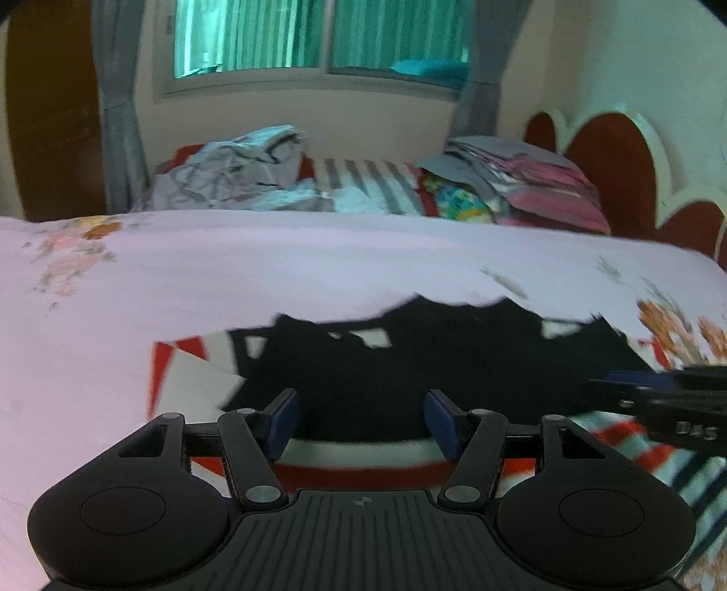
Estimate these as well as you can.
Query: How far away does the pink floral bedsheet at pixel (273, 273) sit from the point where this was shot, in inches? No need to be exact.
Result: around 12 inches
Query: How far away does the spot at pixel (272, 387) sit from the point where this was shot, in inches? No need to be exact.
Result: around 8 inches
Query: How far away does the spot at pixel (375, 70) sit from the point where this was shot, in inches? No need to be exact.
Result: around 56 inches
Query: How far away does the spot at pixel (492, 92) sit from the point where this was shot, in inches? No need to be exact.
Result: around 56 inches
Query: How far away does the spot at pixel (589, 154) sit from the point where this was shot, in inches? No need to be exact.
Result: around 44 inches
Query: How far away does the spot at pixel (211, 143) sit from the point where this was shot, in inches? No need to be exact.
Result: around 40 inches
